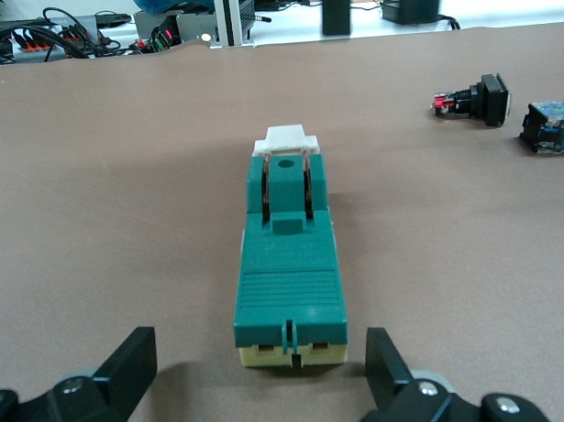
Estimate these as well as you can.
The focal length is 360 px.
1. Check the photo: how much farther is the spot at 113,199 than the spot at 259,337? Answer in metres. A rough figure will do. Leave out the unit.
0.13
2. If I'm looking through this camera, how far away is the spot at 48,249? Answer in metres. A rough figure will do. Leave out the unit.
0.22
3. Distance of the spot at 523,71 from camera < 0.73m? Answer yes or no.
yes
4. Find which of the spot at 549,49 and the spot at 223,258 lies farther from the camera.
spot at 549,49
